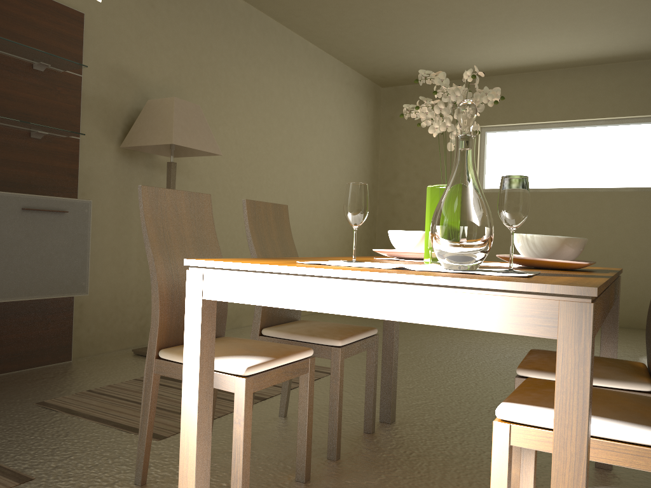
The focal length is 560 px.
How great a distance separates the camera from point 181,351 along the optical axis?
1.83 meters

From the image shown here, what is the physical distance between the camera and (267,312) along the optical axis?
2422 millimetres

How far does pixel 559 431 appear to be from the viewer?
1051mm

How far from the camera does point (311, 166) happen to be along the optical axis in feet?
20.6

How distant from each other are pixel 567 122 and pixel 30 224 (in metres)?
5.97

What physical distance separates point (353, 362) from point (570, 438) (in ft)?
9.77

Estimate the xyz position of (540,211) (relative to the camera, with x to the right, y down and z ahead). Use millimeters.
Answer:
(2583, -394, 6787)

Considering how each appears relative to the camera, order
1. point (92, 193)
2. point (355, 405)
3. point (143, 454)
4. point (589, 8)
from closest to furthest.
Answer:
point (143, 454) < point (355, 405) < point (92, 193) < point (589, 8)

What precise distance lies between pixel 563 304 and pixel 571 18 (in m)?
5.05

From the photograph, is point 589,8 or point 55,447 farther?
point 589,8

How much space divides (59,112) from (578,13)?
4436mm

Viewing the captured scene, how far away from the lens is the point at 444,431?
2588 millimetres

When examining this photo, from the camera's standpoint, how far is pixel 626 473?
218 centimetres

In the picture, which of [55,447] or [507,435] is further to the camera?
[55,447]

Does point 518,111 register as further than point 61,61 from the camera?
Yes

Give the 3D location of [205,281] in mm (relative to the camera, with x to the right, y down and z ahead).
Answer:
(-317, 99, 1481)

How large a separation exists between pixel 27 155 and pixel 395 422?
8.52ft

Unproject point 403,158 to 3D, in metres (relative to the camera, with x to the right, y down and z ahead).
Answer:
(1.06, -1.16, 7.66)

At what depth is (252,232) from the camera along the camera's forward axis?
242cm

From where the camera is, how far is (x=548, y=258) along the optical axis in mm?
1797

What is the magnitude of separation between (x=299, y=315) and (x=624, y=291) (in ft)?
16.6

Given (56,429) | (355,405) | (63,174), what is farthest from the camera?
(63,174)

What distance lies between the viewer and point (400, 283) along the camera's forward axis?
1.22 m
